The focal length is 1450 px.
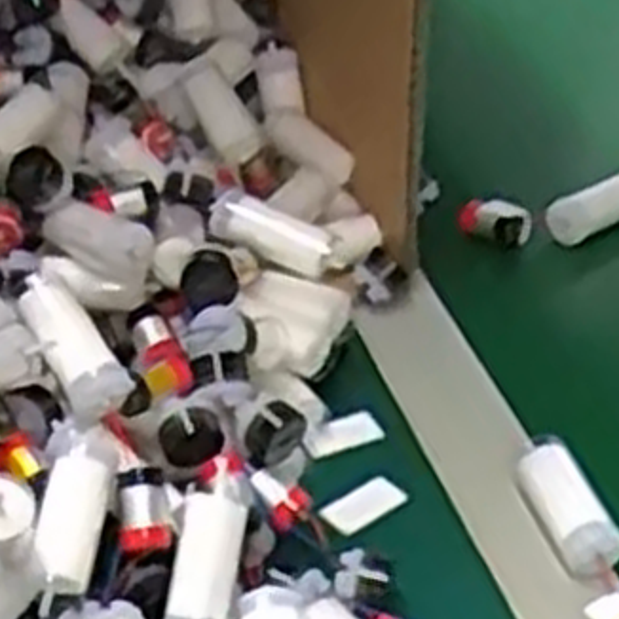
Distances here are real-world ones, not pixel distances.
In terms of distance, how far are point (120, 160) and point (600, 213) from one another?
0.230m

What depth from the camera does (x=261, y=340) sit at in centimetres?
52.7

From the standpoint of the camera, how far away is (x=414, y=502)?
53.6 centimetres

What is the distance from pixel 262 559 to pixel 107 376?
0.084 m

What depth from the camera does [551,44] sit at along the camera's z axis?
3.824 ft

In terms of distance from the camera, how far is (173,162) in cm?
59.6

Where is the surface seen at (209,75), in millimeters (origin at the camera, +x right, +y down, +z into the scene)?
(-44, -101, 634)

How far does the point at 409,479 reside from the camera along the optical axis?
54.3 centimetres

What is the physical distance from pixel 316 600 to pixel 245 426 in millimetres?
65

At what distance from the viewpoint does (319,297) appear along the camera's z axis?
22.35 inches

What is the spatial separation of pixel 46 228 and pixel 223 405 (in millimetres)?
109

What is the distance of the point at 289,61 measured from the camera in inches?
27.11

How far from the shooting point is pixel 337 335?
1.859 ft

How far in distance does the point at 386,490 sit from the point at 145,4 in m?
0.256

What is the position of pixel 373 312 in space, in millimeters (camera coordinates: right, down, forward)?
(27, 2, 627)

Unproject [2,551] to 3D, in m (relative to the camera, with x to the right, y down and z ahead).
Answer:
(-0.094, 0.074, 0.435)

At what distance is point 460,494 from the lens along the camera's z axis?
534 millimetres
